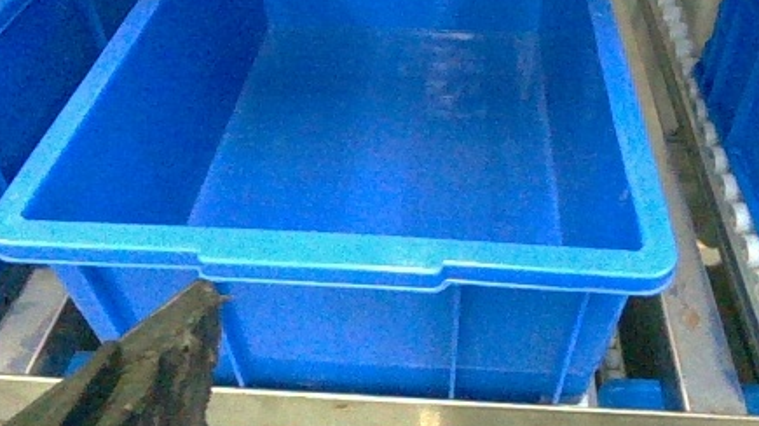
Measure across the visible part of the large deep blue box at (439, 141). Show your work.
Physical size ≈ 35.8 cm
Edge pixels: (48, 133), (651, 146)
Size in the image = √((651 - 48)² + (146 - 133)²) = 603 px
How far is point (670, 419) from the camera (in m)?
0.40
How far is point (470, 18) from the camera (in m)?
0.80
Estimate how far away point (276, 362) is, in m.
0.43
